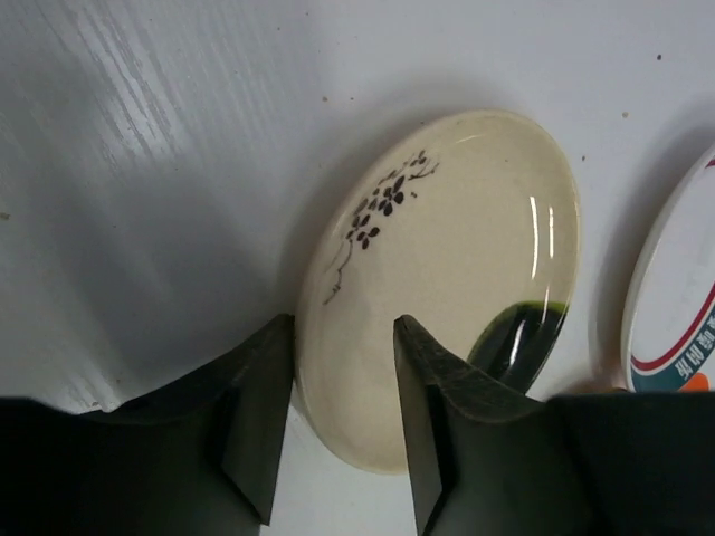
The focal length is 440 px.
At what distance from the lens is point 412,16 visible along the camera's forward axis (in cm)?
14.1

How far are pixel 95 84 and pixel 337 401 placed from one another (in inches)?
4.82

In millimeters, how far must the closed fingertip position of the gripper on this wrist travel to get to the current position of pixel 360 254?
24

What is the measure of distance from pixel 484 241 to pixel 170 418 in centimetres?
15.3

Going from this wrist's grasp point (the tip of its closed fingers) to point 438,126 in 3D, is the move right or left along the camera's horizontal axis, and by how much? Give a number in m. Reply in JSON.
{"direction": "right", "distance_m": 0.032}

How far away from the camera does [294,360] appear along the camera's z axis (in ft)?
0.48

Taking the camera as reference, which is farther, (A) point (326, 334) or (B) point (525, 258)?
(B) point (525, 258)

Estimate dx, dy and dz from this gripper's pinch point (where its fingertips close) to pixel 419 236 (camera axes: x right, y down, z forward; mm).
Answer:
(28, -31, 17)

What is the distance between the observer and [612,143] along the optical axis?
0.23m

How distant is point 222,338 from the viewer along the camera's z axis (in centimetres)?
13.7

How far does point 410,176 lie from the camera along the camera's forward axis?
5.98 inches

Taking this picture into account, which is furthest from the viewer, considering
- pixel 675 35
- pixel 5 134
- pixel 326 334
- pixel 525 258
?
pixel 675 35

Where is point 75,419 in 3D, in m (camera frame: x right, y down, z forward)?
(-0.027, 0.014, 0.041)

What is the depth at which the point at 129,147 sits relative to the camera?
0.11 metres

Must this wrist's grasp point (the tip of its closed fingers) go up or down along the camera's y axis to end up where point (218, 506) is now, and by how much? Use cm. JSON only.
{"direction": "down", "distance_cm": 2.3}

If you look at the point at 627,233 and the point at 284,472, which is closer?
the point at 284,472

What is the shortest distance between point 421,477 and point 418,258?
9.5 cm

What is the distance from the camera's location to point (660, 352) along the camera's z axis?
0.34 m

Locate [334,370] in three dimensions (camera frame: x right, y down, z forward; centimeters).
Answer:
(-0.9, 3.5, 15.8)

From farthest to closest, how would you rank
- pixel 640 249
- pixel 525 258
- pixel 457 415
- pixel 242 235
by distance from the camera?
pixel 640 249
pixel 525 258
pixel 242 235
pixel 457 415

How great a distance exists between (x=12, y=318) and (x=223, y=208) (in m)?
0.06

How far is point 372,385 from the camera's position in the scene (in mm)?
173

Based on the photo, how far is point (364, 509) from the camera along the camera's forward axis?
201 mm

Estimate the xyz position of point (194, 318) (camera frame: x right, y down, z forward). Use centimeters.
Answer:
(-5.0, 1.3, 13.0)

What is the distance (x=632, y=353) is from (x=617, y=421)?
323 mm

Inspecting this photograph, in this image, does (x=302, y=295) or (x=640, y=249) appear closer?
(x=302, y=295)

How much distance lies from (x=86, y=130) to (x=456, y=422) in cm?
10.5
